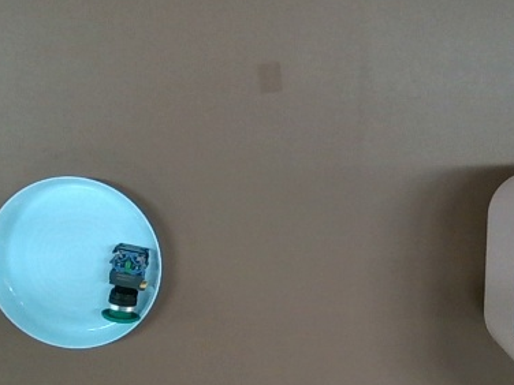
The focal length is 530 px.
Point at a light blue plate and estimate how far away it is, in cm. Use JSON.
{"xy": [56, 234], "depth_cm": 56.3}
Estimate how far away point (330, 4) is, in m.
0.530
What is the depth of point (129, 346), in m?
0.586
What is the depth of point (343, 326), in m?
0.584
